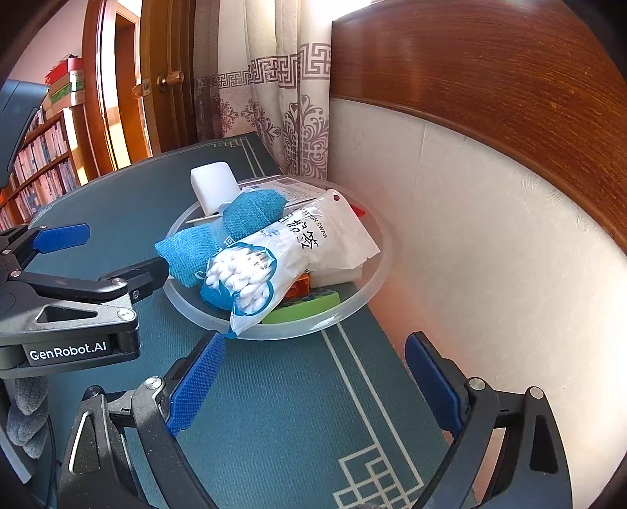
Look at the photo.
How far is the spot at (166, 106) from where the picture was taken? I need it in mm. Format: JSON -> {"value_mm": 547}
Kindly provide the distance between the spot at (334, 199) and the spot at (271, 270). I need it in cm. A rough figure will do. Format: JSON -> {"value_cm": 8}
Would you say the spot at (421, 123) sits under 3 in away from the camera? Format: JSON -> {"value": false}
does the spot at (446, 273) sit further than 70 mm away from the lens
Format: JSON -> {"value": true}
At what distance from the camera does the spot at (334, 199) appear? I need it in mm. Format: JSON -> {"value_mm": 188}
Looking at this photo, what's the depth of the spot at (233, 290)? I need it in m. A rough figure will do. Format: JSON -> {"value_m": 0.13}
